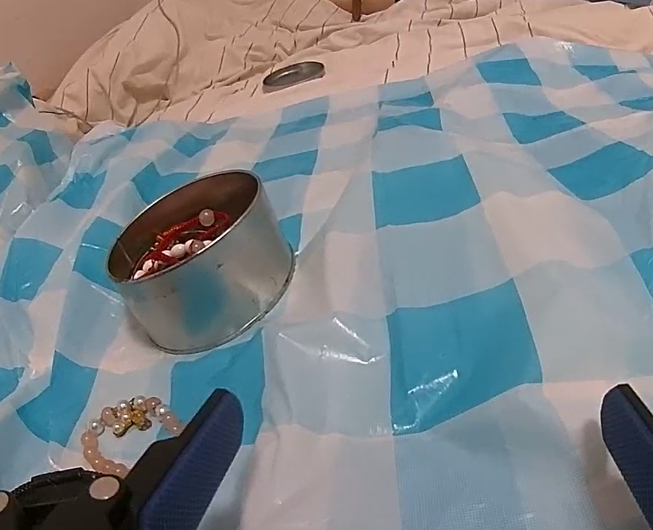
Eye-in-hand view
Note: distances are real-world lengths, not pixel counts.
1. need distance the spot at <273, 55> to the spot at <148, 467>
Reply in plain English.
The distance is about 85.5 centimetres.
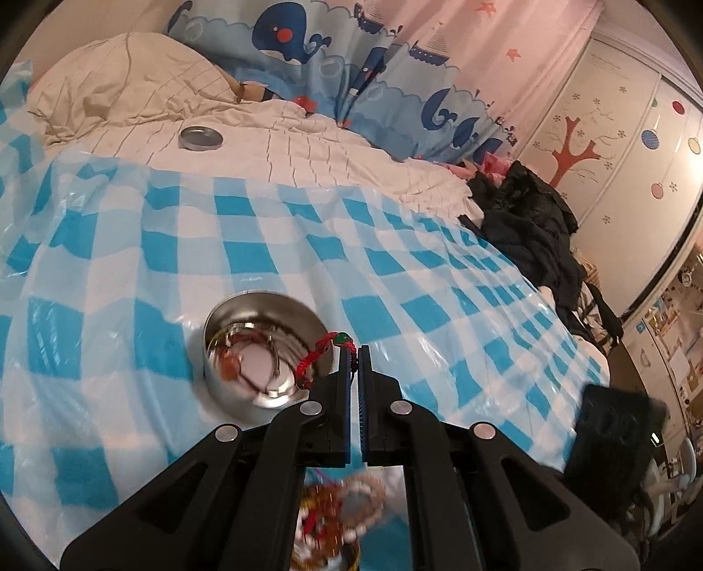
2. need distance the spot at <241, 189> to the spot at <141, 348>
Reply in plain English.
The distance is about 29.5 centimetres.
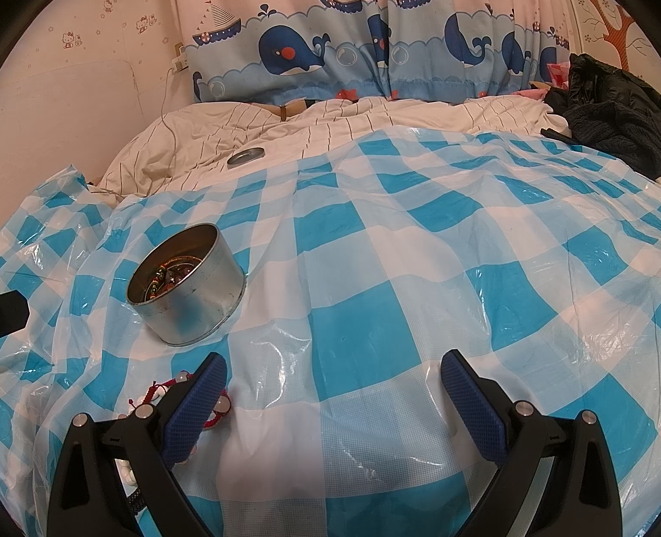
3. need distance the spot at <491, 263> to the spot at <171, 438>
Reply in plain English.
The distance is about 19.5 centimetres.
